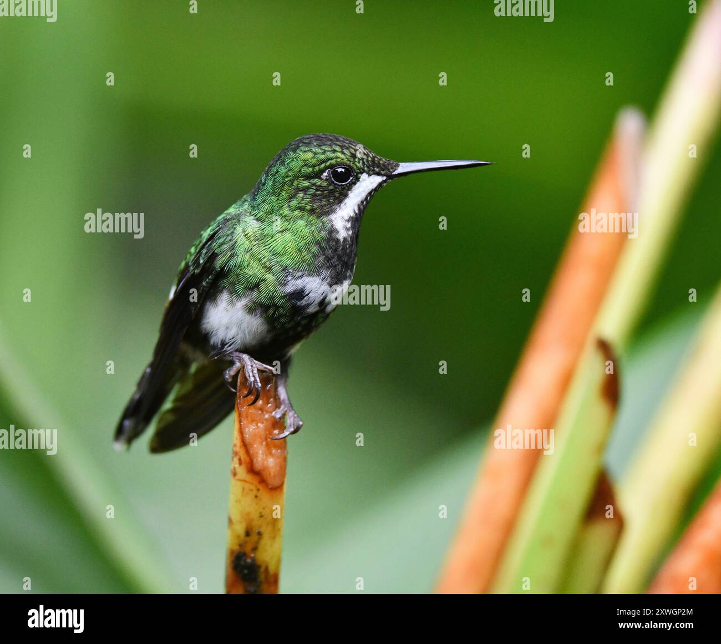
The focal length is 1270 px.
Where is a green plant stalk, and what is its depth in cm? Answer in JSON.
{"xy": [556, 491], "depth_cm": 16.3}
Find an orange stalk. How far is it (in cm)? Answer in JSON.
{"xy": [545, 365], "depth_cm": 19.0}
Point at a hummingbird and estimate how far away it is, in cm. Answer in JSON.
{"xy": [259, 287], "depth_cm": 19.7}
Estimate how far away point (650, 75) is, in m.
0.266
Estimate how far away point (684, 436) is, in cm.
18.4
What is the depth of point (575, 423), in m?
0.161
